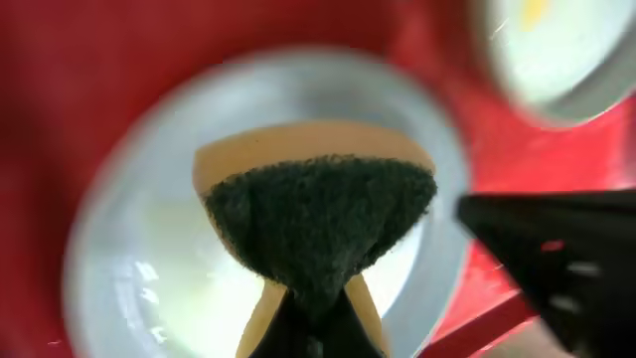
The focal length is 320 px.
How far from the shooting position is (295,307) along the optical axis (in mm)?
73

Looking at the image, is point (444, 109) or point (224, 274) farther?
point (444, 109)

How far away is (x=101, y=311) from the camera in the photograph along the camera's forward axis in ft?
0.43

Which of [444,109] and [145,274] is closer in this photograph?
[145,274]

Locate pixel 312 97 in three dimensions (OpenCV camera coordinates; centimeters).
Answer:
(-0.3, -3.7, 14.8)

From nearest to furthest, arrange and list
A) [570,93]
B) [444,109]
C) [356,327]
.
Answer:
[356,327] → [444,109] → [570,93]

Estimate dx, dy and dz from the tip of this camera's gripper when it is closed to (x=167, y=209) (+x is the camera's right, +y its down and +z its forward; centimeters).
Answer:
(-6.2, -2.1, 3.7)

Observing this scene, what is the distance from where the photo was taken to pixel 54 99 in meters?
0.11

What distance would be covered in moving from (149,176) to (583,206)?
182 millimetres

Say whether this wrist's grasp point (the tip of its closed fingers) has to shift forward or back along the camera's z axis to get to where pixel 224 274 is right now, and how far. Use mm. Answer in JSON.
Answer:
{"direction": "forward", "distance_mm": 55}

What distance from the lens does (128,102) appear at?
120mm

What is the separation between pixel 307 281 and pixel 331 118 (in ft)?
0.31

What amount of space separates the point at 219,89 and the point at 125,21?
3.8 centimetres

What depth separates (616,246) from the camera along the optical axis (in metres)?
0.12

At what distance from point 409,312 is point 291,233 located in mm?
153

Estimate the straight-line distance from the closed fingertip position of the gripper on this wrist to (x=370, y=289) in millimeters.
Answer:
101

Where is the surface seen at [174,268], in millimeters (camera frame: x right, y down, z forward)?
(-63, 38, 139)

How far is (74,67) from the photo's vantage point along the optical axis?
0.366 ft

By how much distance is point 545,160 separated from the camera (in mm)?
225

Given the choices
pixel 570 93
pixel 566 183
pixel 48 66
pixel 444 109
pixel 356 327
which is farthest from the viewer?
pixel 566 183

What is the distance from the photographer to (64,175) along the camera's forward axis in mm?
118

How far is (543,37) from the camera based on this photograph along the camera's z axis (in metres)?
0.19

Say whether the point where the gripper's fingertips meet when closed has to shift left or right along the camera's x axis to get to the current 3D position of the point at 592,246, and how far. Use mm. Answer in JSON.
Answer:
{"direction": "right", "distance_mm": 107}

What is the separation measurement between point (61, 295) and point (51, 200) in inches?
1.56

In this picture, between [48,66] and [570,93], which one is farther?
[570,93]

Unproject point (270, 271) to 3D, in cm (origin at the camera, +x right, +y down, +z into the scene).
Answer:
(-1.2, 2.2, 7.8)

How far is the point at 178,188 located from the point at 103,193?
0.088 feet
